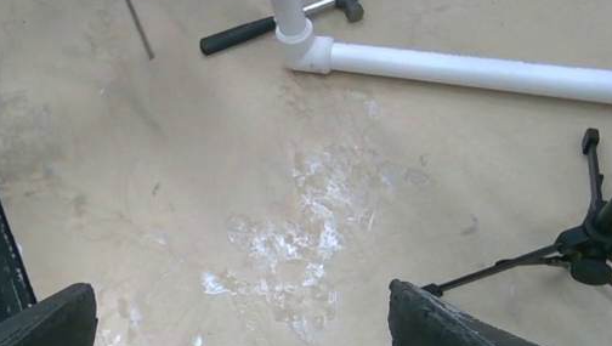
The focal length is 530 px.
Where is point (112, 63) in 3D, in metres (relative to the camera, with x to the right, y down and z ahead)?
(-0.214, -0.120, 0.566)

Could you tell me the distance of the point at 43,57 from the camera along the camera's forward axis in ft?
1.929

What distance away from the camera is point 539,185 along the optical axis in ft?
1.423

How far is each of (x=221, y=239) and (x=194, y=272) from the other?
0.117 feet

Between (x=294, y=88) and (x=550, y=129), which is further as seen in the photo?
(x=294, y=88)

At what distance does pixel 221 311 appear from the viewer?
1.350 feet

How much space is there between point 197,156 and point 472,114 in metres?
0.247

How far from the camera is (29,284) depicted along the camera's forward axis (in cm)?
44.5

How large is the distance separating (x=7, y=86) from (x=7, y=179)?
5.10 inches

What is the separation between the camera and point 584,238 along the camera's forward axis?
13.38 inches

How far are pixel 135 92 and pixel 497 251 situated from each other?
0.375 meters

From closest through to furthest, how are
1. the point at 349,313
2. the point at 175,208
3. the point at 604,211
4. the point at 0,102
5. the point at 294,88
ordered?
the point at 604,211, the point at 349,313, the point at 175,208, the point at 294,88, the point at 0,102

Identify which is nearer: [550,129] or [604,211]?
[604,211]

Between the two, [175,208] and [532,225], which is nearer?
[532,225]

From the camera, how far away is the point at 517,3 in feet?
1.741

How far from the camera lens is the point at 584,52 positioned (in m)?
0.492

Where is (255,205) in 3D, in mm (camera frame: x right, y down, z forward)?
(-45, 29, 455)

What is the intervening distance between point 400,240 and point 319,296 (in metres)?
0.077

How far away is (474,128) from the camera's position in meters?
0.467

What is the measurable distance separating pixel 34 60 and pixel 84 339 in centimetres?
55.6

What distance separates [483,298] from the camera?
394 mm

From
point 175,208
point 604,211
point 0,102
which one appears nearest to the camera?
point 604,211

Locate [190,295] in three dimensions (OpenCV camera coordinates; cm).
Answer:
(-9.6, 10.1, 42.1)
